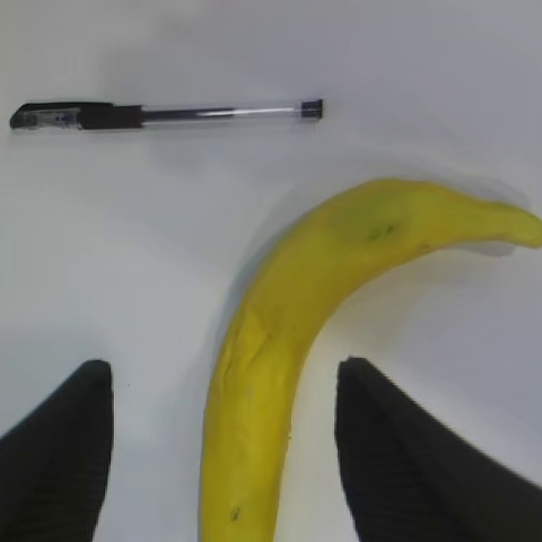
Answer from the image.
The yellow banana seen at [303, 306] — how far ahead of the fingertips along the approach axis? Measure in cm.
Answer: About 8.6 cm
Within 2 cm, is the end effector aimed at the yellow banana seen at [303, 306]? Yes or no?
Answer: No
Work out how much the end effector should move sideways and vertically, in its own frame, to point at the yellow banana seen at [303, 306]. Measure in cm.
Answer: Right: 3.1 cm; down: 2.1 cm
